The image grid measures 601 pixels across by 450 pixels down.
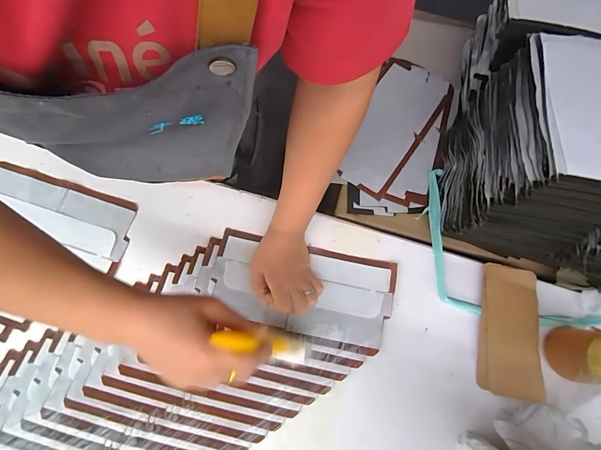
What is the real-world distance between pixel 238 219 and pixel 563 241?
1.362ft

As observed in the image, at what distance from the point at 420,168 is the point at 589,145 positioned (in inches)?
8.81

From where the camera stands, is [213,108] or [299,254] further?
[299,254]

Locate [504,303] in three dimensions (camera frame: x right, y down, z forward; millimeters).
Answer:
(275, 106, 424)

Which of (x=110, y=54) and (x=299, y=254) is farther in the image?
(x=299, y=254)

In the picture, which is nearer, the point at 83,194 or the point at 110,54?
the point at 110,54

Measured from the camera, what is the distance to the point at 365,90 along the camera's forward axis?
32.2 centimetres

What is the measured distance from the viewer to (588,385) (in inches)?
14.76

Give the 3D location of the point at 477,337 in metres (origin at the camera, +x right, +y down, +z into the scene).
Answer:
(0.233, 0.149, 0.416)

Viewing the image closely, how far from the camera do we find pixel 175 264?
43.9 cm

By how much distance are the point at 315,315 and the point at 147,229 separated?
268 mm

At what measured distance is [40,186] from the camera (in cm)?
45.7

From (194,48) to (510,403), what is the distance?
1.640 feet

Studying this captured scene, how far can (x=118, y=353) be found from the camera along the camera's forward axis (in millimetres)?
396

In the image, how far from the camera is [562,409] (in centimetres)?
39.0

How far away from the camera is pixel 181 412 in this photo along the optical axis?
14.89 inches

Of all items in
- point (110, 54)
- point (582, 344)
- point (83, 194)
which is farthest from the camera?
point (83, 194)

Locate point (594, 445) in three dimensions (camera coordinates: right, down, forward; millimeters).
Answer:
(342, 257, 366)

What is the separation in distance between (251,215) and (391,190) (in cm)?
22.4

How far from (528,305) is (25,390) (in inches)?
25.70

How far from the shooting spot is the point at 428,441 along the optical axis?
383 mm

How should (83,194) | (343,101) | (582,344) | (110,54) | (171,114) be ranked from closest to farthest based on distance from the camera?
(110,54) < (171,114) < (343,101) < (582,344) < (83,194)

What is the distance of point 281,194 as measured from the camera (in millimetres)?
401
